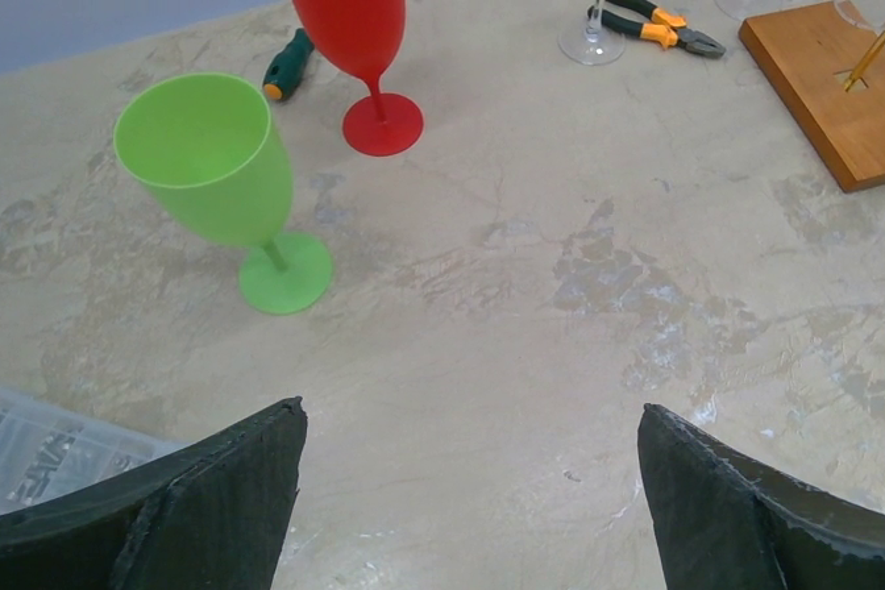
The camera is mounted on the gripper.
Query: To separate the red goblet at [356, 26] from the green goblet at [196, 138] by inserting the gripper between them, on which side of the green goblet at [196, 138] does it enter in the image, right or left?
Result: Right
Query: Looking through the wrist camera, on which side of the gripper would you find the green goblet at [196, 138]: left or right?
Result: Left
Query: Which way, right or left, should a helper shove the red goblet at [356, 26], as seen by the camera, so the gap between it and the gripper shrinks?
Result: Right
